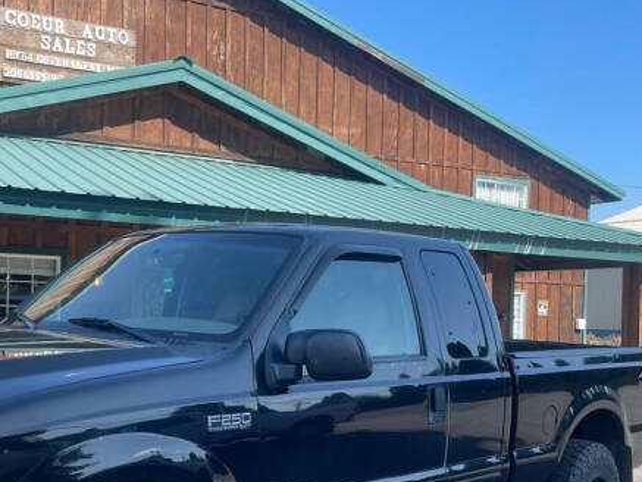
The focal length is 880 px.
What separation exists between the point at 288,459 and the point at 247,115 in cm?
893

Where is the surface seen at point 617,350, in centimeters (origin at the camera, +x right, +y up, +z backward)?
(193, -72, -592)

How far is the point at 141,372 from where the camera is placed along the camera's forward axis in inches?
119

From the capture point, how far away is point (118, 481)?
2.82 metres

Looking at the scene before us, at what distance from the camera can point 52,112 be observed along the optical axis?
34.9 feet

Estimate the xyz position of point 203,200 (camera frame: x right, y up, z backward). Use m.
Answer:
(-1.18, 0.41, -8.83)

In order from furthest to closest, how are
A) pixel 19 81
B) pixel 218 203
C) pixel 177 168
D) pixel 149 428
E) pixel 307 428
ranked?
pixel 19 81
pixel 177 168
pixel 218 203
pixel 307 428
pixel 149 428

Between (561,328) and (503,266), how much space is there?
7.98 metres

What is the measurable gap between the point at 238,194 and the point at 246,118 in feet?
9.04

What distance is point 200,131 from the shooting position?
469 inches

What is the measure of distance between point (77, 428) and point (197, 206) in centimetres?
605

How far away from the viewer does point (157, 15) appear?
15.1m

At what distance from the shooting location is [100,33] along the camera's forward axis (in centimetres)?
1428

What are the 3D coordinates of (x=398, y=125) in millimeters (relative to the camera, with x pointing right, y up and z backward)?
(1529, 2286, -18118)

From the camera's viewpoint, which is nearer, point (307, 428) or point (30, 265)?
point (307, 428)

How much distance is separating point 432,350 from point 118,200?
15.6 ft

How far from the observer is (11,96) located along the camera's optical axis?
1000 centimetres

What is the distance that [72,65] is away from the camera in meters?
13.9

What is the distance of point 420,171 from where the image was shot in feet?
60.5

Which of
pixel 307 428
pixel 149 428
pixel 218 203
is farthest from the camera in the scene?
pixel 218 203

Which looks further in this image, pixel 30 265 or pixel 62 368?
pixel 30 265

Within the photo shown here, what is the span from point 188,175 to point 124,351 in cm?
711

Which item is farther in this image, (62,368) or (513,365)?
(513,365)
